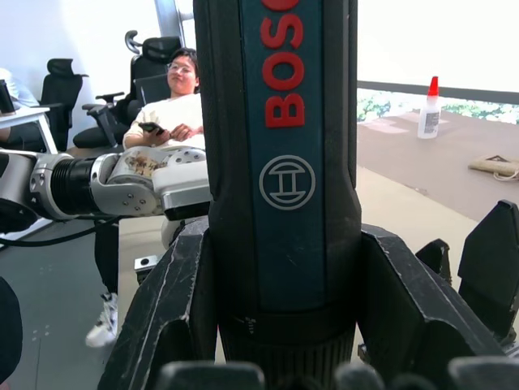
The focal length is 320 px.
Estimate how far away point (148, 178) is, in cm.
28.2
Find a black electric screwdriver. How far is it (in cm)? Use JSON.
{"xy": [278, 58], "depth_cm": 6.2}
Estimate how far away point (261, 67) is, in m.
0.06
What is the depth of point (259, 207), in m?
0.07
